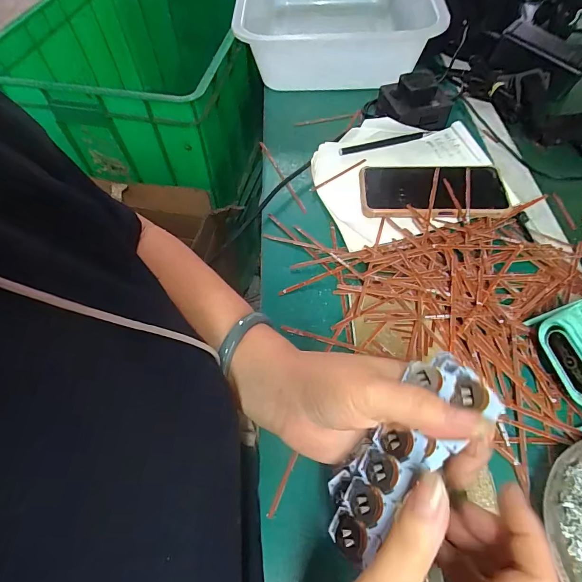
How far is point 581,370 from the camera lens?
0.958 feet

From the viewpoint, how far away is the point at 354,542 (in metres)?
0.188

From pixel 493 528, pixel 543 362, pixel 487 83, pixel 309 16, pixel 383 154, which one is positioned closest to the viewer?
pixel 493 528

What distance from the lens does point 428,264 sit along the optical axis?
37.4 cm

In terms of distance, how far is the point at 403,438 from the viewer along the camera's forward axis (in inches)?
7.73

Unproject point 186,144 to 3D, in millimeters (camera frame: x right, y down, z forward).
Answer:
(-204, -286, 717)

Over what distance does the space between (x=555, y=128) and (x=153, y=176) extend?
28.21 inches

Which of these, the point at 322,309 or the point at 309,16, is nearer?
the point at 322,309

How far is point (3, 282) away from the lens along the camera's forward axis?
5.67 inches

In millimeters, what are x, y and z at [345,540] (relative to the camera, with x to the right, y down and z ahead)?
(28, 128, 190)

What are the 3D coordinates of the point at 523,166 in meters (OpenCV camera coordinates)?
(0.301, -0.161, 0.477)

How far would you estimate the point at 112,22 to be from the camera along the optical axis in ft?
3.808

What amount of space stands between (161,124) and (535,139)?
615mm

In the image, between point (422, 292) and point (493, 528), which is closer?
point (493, 528)

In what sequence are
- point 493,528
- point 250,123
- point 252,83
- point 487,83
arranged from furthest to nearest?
1. point 250,123
2. point 252,83
3. point 487,83
4. point 493,528

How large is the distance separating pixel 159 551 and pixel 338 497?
126 millimetres

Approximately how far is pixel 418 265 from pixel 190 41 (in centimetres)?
110.7

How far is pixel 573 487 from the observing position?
0.893ft

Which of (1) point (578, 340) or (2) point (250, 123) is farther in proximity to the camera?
(2) point (250, 123)

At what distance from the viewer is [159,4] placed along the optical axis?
1080 mm

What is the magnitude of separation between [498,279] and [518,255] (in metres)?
0.052

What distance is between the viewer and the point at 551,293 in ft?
1.195

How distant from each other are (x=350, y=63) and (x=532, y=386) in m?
0.477
